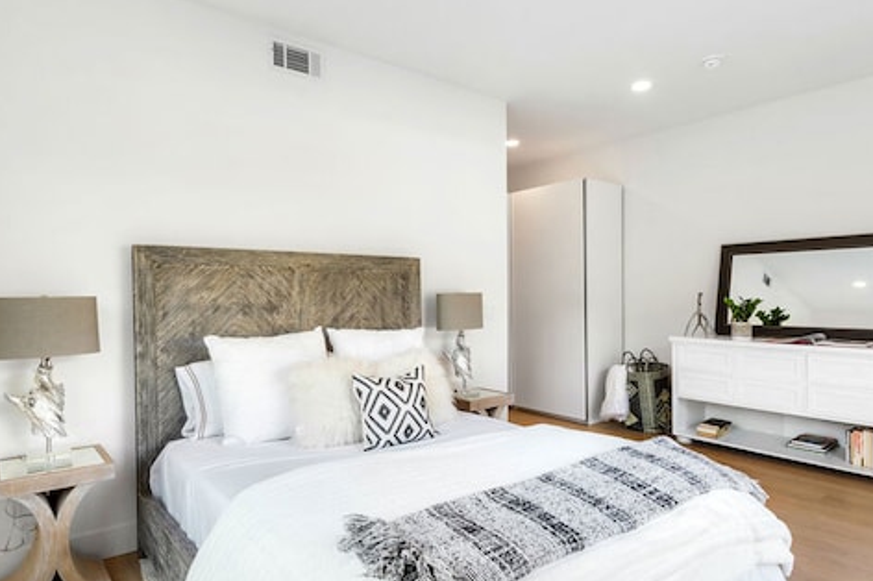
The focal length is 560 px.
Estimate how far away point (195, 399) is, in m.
2.662
